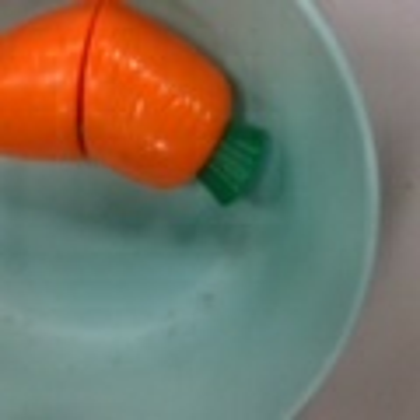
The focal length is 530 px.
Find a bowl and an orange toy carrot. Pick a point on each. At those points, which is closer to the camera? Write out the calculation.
Bowl: pixel (120, 299), depth ≈ 15.3 cm
Orange toy carrot: pixel (106, 82), depth ≈ 10.9 cm
Comparison: 10.9 < 15.3
Closer to the camera: orange toy carrot
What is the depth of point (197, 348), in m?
0.143
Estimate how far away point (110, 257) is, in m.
0.152
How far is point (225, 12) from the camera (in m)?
0.118
